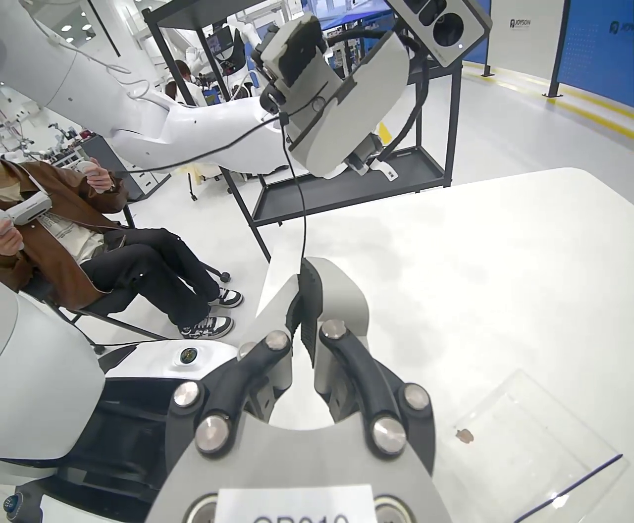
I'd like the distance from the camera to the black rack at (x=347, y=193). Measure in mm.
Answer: around 888 mm
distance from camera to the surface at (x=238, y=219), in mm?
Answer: around 1593 mm
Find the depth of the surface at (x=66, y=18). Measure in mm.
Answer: around 2507 mm
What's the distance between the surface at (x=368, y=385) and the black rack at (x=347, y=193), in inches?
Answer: around 34.1 in
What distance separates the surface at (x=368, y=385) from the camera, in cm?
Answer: around 6.9 cm
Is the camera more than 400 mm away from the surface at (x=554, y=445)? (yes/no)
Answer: no
